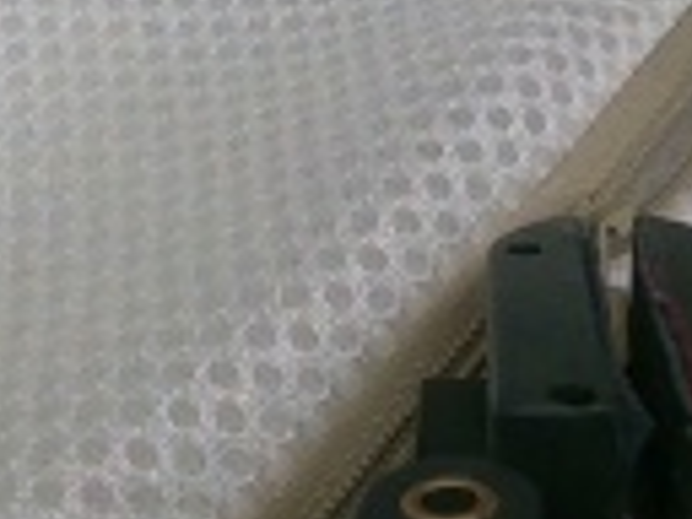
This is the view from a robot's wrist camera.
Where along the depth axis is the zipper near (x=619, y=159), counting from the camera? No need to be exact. 134 millimetres
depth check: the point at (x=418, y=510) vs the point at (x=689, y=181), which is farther The point at (x=689, y=181)
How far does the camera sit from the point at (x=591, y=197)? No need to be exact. 132 millimetres
